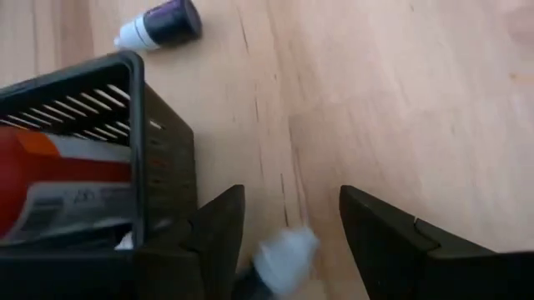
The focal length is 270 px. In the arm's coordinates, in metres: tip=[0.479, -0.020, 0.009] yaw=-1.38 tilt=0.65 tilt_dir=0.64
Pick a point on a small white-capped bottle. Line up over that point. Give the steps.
Small white-capped bottle: at (284, 252)
Spot straight below the gripper: (299, 200)
Gap right in the image ≈ -0.007 m
Gap up in the image ≈ -0.021 m
Image right, in the arm's axes = (cos(yaw), sin(yaw)) = (cos(-1.38), sin(-1.38)) = (0.190, -0.982)
Image up, in the arm's axes = (-sin(yaw), cos(yaw)) = (0.982, 0.190)
Move = gap right * image right + gap up * image up = -0.007 * (0.190, -0.982) + (-0.021) * (0.982, 0.190) = (-0.022, 0.003) m
New position = tip + move = (0.479, -0.020) + (-0.022, 0.003) = (0.457, -0.017) m
Length of the move = sqrt((-0.022)^2 + 0.003^2) = 0.022 m
Lined up to begin with (within 0.02 m)? 0.022 >= 0.02, so no
